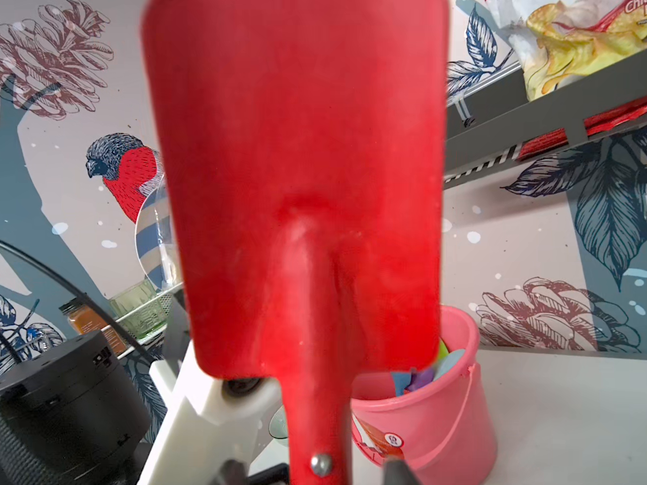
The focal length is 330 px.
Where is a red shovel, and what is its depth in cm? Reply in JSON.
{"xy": [299, 85], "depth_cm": 7.6}
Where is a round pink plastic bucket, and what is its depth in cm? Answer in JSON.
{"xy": [430, 426], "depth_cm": 37.6}
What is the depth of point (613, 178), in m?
0.465
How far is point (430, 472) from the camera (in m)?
0.404
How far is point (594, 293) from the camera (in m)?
0.538
